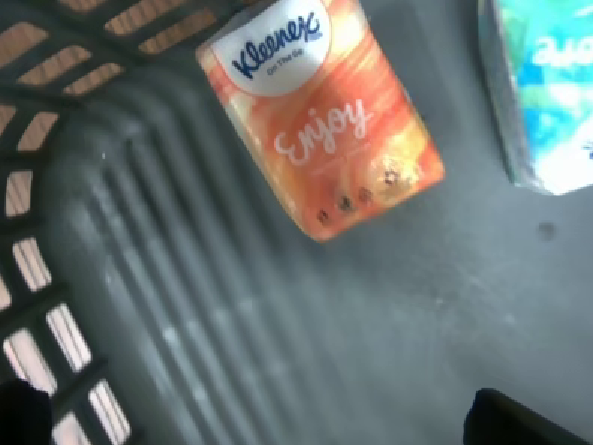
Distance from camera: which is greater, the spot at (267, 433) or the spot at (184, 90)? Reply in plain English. Of the spot at (267, 433) and the spot at (184, 90), the more remote from the camera is the spot at (267, 433).
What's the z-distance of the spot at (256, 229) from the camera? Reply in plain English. The range from the camera to the spot at (256, 229) is 19.5 centimeters.
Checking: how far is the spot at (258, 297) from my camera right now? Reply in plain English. The camera sees the spot at (258, 297) at a depth of 20.1 centimeters.
